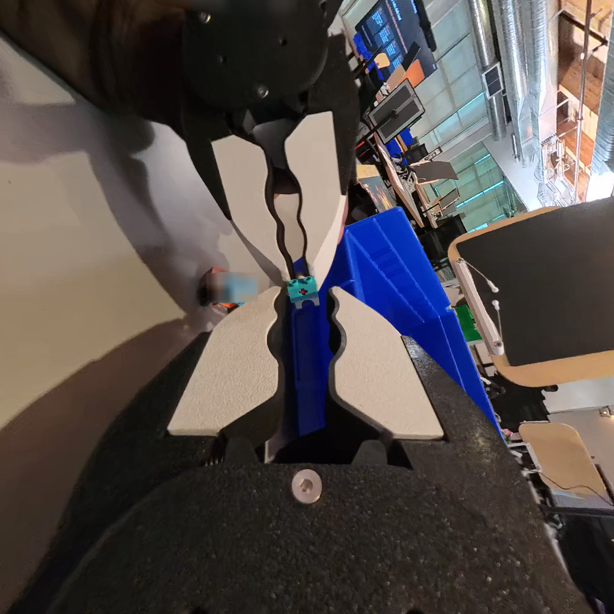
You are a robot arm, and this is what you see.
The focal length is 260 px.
(1) What distance separates the point at column 426, row 248 from the camera in meters? Roughly is fine.
Solution: About 4.04m
(2) which is deeper the point at column 570, row 505 or the point at column 372, row 195
Solution: The point at column 570, row 505
(3) Work out how far the point at column 341, row 496 is from the point at column 426, row 248. Report lengths in meters. Roughly is fine.
Solution: About 4.51m
(4) Please determine how far apart the point at column 19, row 66 and the point at column 372, row 195 are. Report lengths in meters. Roughly is fine.
Solution: About 0.46m
(5) Identify the one closer to the camera: the point at column 7, row 479 or the point at column 10, row 107.
Solution: The point at column 7, row 479
(6) 0.09m — is the point at column 19, row 66 closer than that to the camera?
Solution: No
(7) Tell me the distance from the viewpoint to the point at column 341, row 496. Report lengths in meters. Roughly is fine.
Solution: About 0.05m
(8) Measure how far the point at column 10, row 107 and the point at column 7, row 479 are from each other. Report lengths in meters. Roughly is fine.
Solution: About 0.22m
